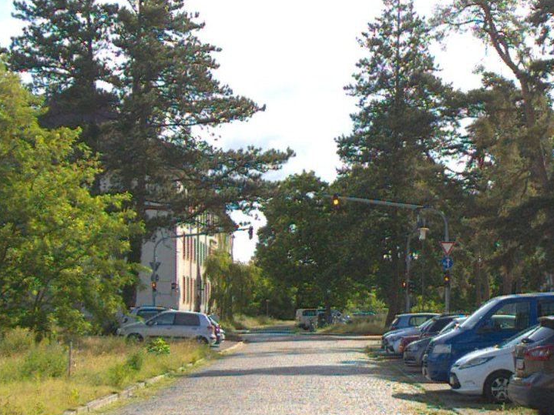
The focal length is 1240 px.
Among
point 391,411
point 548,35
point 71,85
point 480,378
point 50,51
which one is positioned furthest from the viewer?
point 71,85

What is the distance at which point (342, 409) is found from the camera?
20.5 metres

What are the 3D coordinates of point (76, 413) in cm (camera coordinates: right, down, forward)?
(-309, 304, 1944)

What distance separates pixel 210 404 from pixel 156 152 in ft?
154

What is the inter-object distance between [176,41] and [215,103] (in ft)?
13.5

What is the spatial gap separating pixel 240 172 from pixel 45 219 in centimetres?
2338

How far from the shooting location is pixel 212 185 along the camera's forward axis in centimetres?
6944

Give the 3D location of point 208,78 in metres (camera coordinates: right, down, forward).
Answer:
(-3.65, -6.65, 68.62)

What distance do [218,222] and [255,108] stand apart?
6.78m

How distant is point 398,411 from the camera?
20.2m

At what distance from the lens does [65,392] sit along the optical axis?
22451mm

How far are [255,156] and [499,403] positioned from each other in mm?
48174

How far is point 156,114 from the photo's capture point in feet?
210

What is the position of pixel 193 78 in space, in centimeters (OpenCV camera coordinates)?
(-452, -668, 6888)

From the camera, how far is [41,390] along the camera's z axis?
74.2 feet

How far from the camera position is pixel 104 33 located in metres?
65.7

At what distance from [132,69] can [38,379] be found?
1756 inches

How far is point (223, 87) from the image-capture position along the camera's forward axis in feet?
240

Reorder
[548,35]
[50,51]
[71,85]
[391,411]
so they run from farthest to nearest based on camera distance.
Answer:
[71,85]
[50,51]
[548,35]
[391,411]

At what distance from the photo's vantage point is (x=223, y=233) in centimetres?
6618

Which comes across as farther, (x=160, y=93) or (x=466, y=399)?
(x=160, y=93)

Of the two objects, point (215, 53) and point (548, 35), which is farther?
point (215, 53)

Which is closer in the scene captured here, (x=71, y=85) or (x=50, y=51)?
(x=50, y=51)
